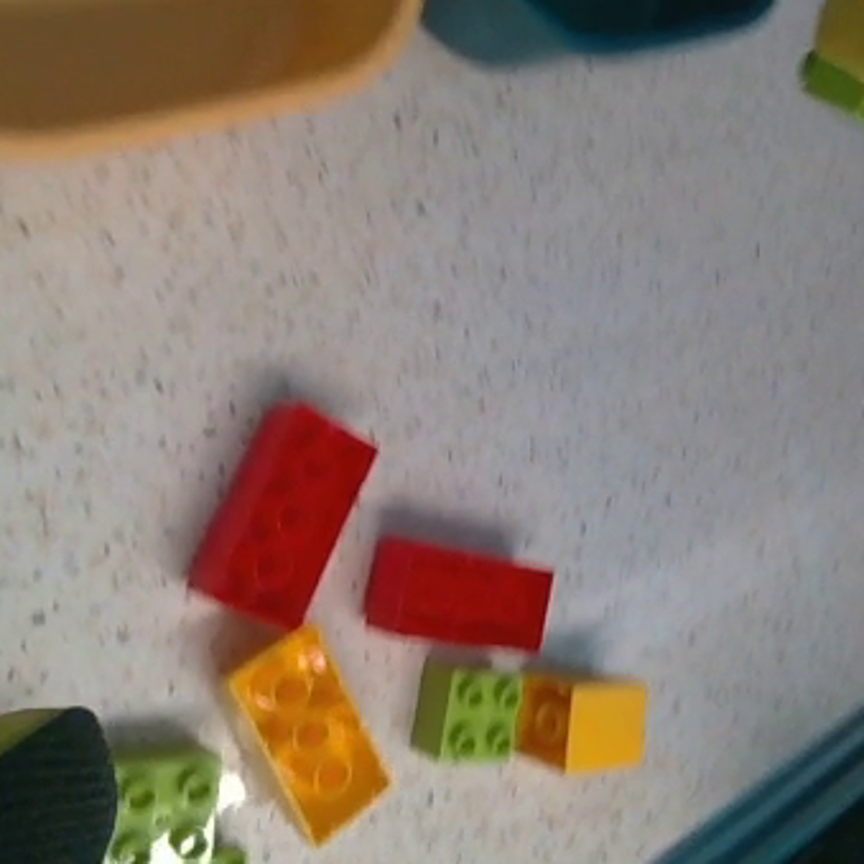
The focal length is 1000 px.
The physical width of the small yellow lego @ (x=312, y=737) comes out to 2.9 centimetres.
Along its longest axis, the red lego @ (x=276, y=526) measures 6.2 centimetres.
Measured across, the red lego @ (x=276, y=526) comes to 3.6 centimetres.
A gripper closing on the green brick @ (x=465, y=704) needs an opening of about 3.6 centimetres.
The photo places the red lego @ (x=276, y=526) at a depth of 29.8 centimetres.
